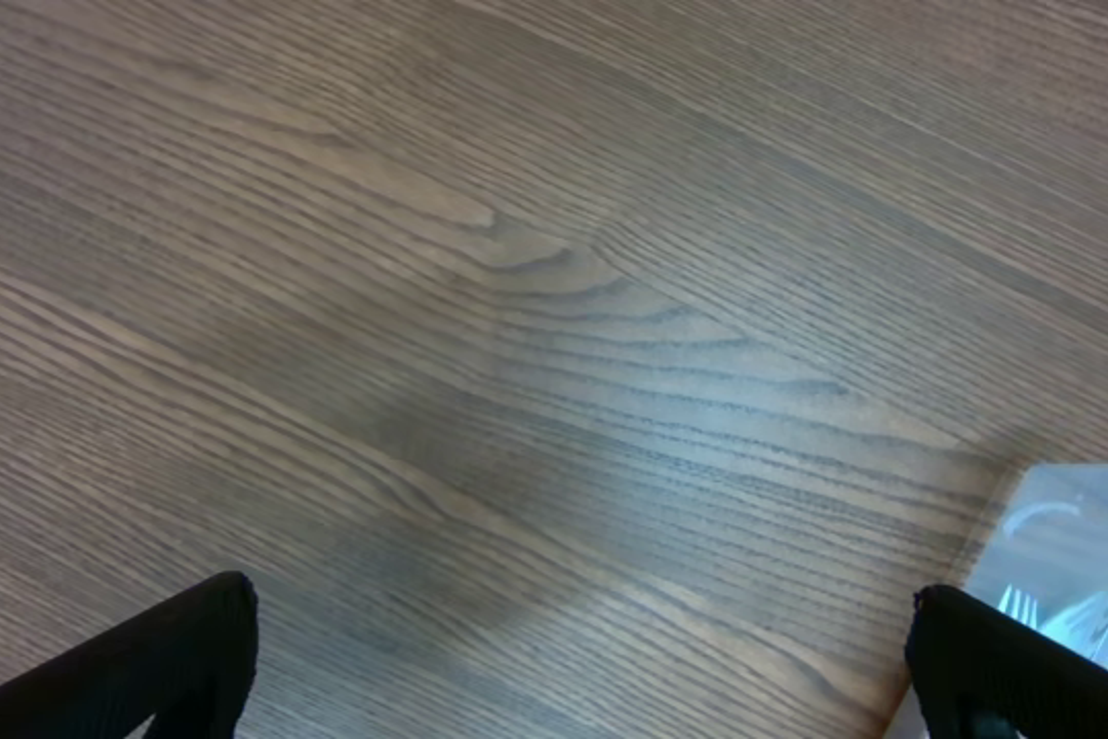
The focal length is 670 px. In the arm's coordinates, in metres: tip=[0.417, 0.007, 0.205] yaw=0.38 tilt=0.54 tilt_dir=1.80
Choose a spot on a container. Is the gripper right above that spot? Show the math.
Container: at (1049, 557)
Where the gripper would land: (546, 483)
Offset right in the picture ≈ 0.244 m
Offset up in the picture ≈ -0.036 m
Picture right, in the arm's axes = (cos(yaw), sin(yaw)) = (cos(0.38), sin(0.38)) = (0.929, 0.371)
Picture up, in the arm's axes = (-sin(yaw), cos(yaw)) = (-0.371, 0.929)
Move = offset right × picture right + offset up × picture up = 0.244 × (0.929, 0.371) + (-0.036) × (-0.371, 0.929) = (0.240, 0.057) m
New position = tip + move = (0.417, 0.007) + (0.240, 0.057) = (0.657, 0.064) m
Distance to move = √(0.240² + 0.057²) = 0.247 m
Lined up (within 0.02 m)? 0.247 ≥ 0.02, so no
